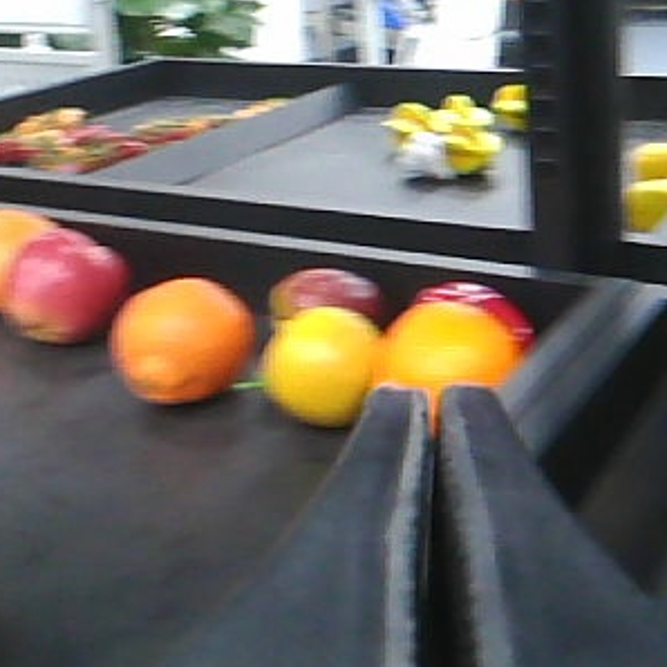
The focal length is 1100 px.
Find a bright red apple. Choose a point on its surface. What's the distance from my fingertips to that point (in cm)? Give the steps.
Where the fingertips would meet: pixel (428, 468), depth ≈ 12.0 cm
Bright red apple: pixel (68, 283), depth ≈ 92.4 cm
Forward = object depth - fingertip depth = 92.4 - 12.0 = 80.4 cm
Right of the fingertips ≈ -29.8 cm
Down from the fingertips ≈ 4.5 cm
Straight-line distance = sqrt(forward^2 + right^2 + down^2) = sqrt(80.4^2 + (-29.8)^2 + 4.5^2) = 85.9 cm
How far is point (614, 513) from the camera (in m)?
0.65
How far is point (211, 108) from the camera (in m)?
1.91
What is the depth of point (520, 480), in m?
0.10
